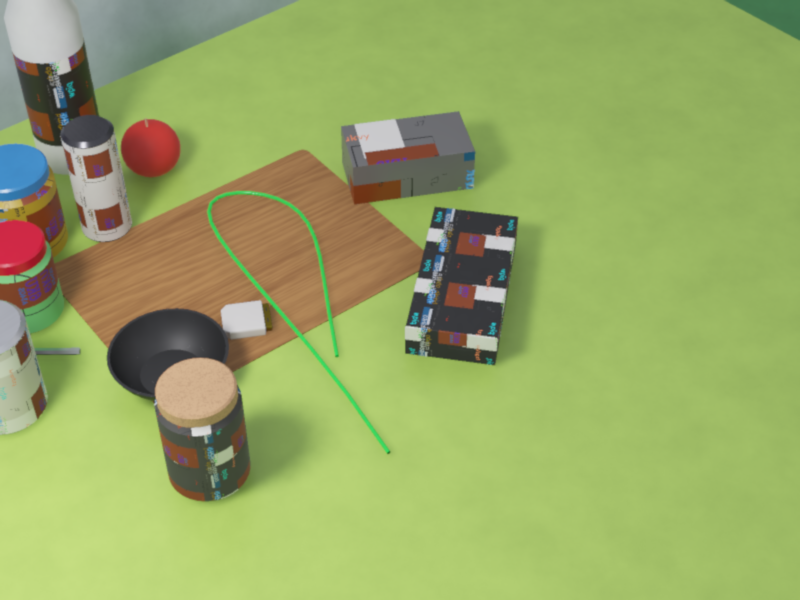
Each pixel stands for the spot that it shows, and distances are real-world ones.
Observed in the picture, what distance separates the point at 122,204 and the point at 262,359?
242mm

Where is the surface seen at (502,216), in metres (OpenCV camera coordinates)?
(0.107, -0.087, 1.351)

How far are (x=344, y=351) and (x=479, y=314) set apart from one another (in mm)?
137

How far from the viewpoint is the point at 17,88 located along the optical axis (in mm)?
1679

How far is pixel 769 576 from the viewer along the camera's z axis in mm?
1087

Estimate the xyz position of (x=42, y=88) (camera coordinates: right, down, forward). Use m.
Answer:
(-0.380, -0.225, 1.375)

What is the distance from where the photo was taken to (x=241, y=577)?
1.08 meters

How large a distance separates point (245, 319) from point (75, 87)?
334 mm

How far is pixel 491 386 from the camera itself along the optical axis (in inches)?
48.66

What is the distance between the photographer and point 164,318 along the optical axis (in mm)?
1259

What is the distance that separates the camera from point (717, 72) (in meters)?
1.60

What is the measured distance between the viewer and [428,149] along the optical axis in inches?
55.25

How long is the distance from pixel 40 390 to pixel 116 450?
0.09 metres

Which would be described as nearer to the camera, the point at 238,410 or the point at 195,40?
the point at 238,410

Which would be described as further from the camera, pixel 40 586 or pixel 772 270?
pixel 772 270

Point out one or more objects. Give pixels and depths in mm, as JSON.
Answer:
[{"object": "jar", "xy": [202, 429], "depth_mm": 1069}, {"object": "box", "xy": [407, 157], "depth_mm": 1394}]

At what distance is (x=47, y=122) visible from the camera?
1408 mm

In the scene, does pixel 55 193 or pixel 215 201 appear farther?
pixel 215 201
